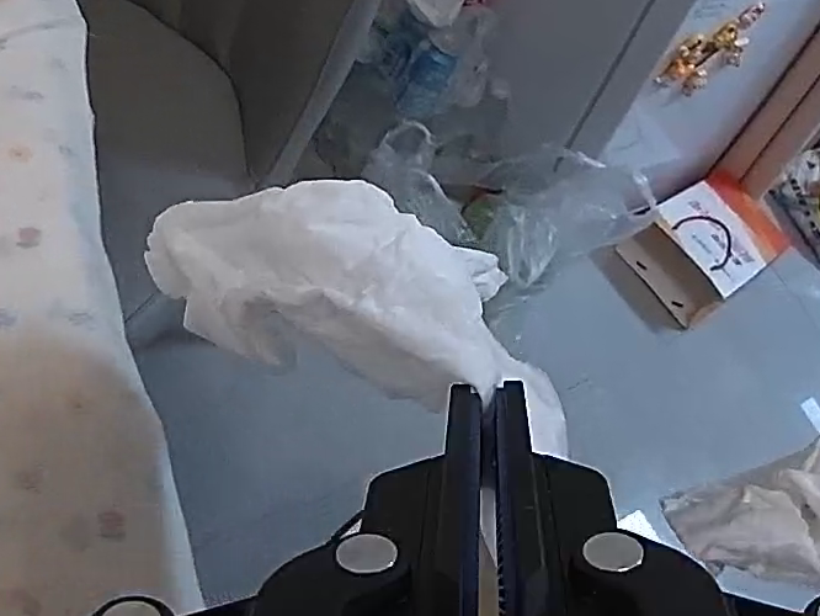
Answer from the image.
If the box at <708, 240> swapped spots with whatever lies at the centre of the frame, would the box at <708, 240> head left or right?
Left.
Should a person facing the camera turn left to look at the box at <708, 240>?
Yes.
